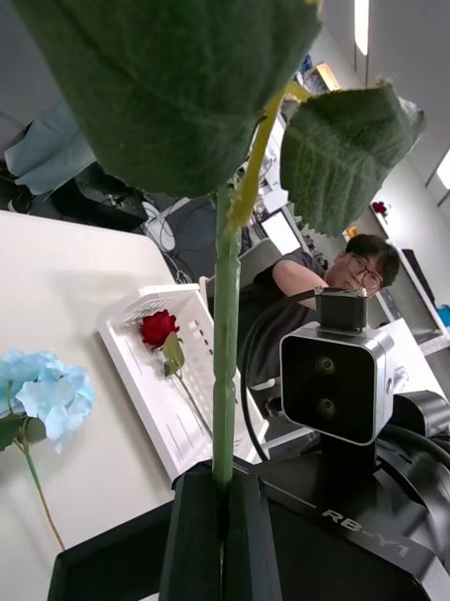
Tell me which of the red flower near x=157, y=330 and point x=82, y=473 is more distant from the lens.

My answer is the red flower near x=157, y=330.

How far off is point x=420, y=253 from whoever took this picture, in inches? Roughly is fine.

184 inches or so.

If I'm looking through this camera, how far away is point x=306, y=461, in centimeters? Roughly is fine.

18 centimeters or so.

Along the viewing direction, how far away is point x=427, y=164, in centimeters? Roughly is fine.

Maybe 446 centimeters.

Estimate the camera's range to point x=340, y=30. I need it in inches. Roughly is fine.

I'd say 183 inches.

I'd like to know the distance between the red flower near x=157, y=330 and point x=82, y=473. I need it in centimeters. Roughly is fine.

~30 centimeters

